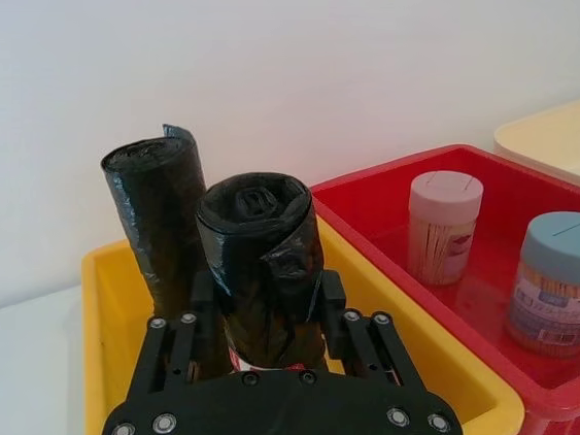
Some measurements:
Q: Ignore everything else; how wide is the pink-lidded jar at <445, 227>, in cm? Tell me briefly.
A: For the pink-lidded jar at <445, 227>, the width is 5 centimetres.
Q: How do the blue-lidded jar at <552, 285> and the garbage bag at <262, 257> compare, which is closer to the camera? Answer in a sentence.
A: Between the blue-lidded jar at <552, 285> and the garbage bag at <262, 257>, the lens is nearest to the garbage bag.
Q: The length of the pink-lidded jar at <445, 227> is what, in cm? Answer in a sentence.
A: The longest side of the pink-lidded jar at <445, 227> is approximately 10 centimetres.
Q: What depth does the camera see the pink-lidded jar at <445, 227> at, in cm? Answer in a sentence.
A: The pink-lidded jar at <445, 227> is at a depth of 32 centimetres.
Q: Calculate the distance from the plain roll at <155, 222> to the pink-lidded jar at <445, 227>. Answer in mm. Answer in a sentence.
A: The distance from the plain roll at <155, 222> to the pink-lidded jar at <445, 227> is 228 millimetres.
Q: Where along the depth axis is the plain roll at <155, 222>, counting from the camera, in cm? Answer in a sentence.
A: The range from the camera to the plain roll at <155, 222> is 21 centimetres.
